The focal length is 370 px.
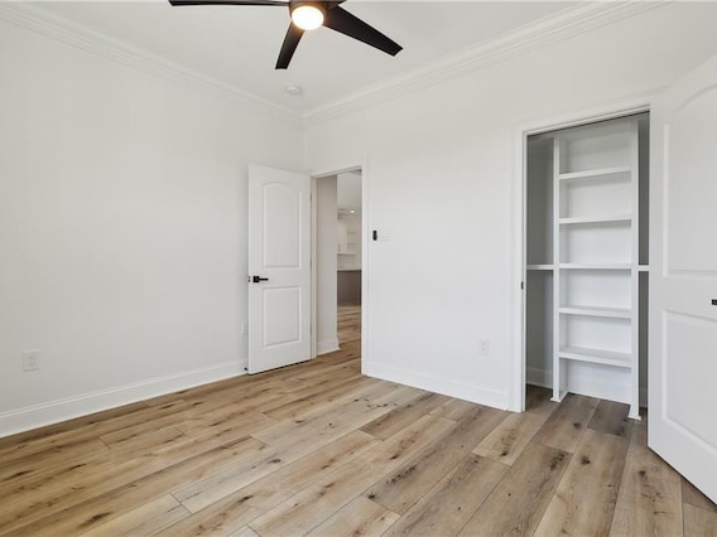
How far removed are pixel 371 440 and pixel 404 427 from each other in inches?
11.6

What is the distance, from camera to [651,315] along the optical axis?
7.17 feet

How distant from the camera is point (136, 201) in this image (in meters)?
2.89

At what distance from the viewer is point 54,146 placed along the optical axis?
2.50m

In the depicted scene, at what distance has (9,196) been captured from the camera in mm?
2319

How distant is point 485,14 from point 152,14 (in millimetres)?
2219

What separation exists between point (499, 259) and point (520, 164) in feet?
2.32

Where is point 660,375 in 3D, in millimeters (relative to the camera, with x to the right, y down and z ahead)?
(1677, 594, 2094)

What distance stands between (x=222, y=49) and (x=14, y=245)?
2020mm

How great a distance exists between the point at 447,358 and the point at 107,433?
2.50m

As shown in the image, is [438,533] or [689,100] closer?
[438,533]

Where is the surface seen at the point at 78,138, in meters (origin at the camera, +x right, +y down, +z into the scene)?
(-2.01, -0.94, 2.60)

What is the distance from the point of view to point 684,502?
171 centimetres

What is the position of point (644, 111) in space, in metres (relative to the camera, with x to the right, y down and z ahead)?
(1.76, -0.97, 2.32)

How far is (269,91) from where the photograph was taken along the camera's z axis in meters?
3.57

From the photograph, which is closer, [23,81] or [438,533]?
[438,533]

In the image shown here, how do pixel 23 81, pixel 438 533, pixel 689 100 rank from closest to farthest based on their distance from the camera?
pixel 438 533 → pixel 689 100 → pixel 23 81

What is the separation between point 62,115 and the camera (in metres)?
2.53

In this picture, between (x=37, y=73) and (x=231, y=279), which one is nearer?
(x=37, y=73)

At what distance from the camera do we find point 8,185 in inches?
91.1

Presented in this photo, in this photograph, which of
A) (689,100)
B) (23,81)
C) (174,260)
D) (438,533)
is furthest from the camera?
(174,260)

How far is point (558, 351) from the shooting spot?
2.99m

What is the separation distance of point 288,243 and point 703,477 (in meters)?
3.41
